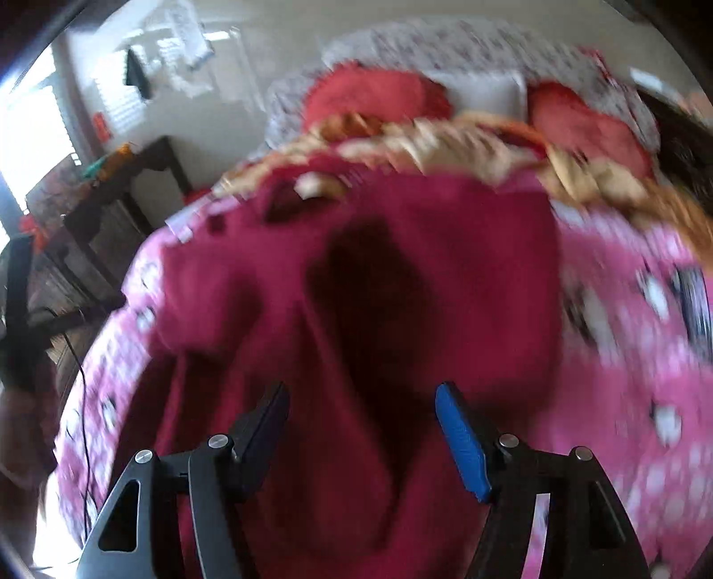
If you measured straight from pixel (276, 129) to pixel (532, 337) with a ruler, what would you get? Report lengths in inches. Tell me briefly.
Best guess: 38.2 inches.

How far away from the viewer does pixel (139, 311) sit? Report lengths in inches. Tell me briefly.
The camera is 11.7 inches from pixel (139, 311).

Given pixel (276, 129) and pixel (242, 272), return the one closer to the camera. Tell me briefly.
Closer: pixel (242, 272)

Which lies at a shorter distance from the camera: pixel (569, 411) or pixel (174, 293)? Tell me briefly.
That's pixel (569, 411).

From where the camera is, is pixel (322, 89) the more distant one compared to pixel (532, 337)?
Yes

